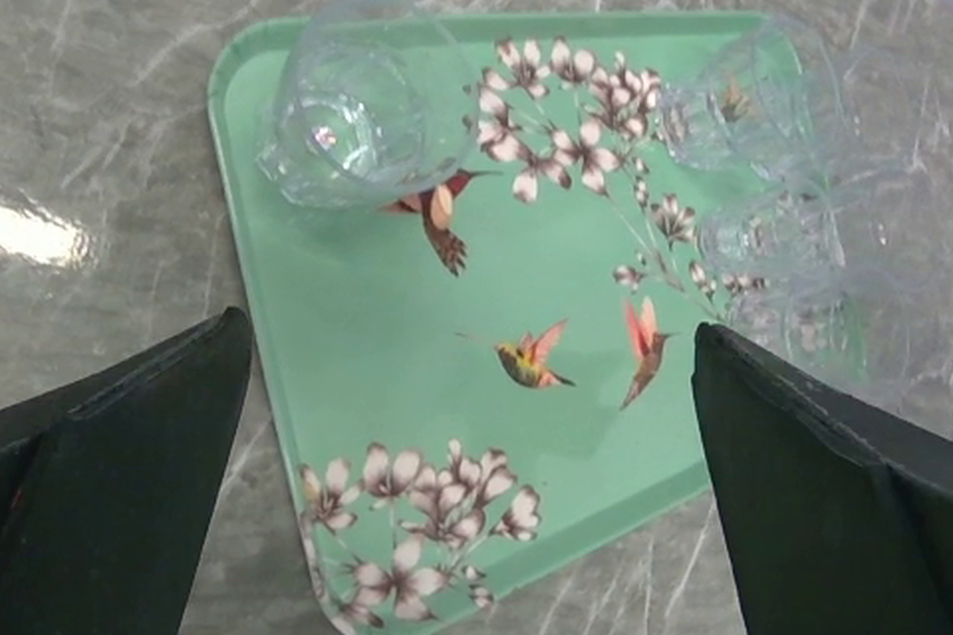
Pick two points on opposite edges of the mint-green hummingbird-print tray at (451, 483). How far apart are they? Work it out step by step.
Real size ≈ 31.9 cm
Edge pixels: (484, 17), (495, 600)
Size in the image = √((495 − 484)² + (600 − 17)²) = 583 px
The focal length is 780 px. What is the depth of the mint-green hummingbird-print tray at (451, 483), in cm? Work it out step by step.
Distance from the camera = focal length × real size ÷ size in the image = 780 × 31.9 ÷ 583 = 42.7 cm
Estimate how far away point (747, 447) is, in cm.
11.6
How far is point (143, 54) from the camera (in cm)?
35.5
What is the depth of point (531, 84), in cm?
46.9
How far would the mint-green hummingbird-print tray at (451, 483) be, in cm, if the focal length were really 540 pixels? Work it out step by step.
Distance from the camera = focal length × real size ÷ size in the image = 540 × 31.9 ÷ 583 = 29.5 cm
